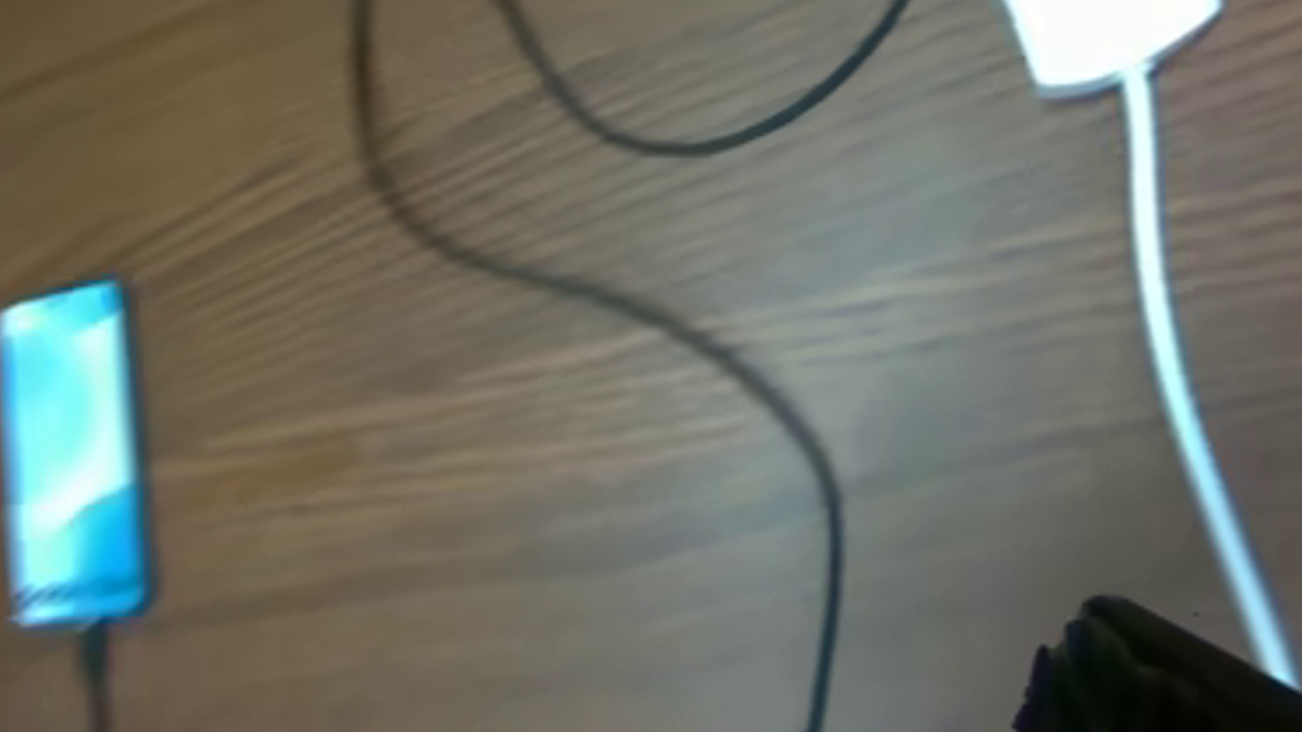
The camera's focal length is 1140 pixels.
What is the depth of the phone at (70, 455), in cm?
54.4
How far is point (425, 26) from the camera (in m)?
0.521
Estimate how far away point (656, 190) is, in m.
0.471
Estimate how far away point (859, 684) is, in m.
0.416
